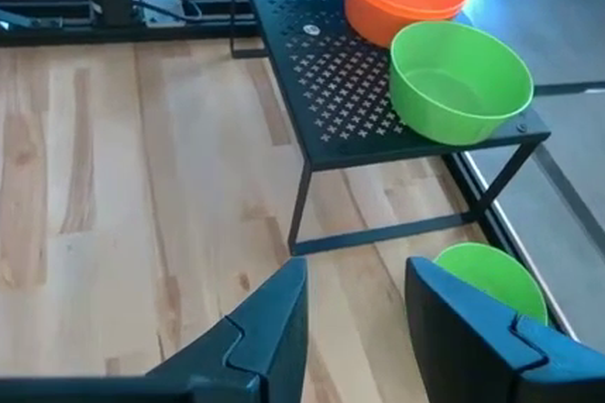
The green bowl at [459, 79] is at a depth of 42 centimeters.
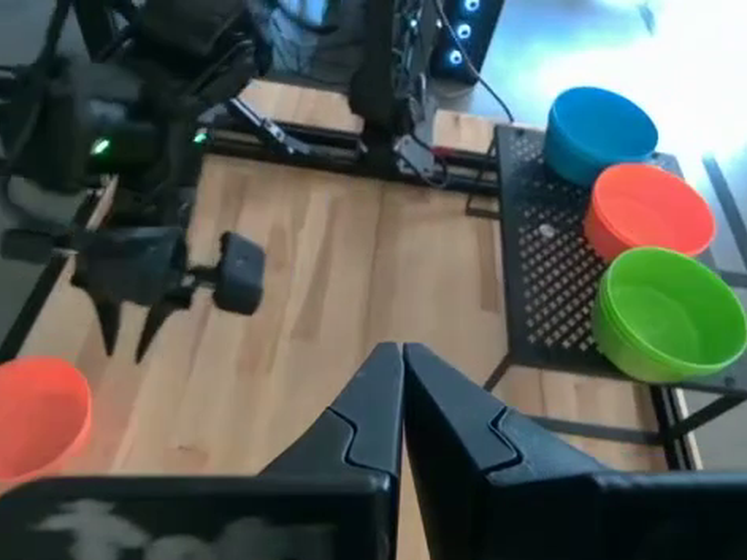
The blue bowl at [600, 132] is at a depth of 60 centimeters.
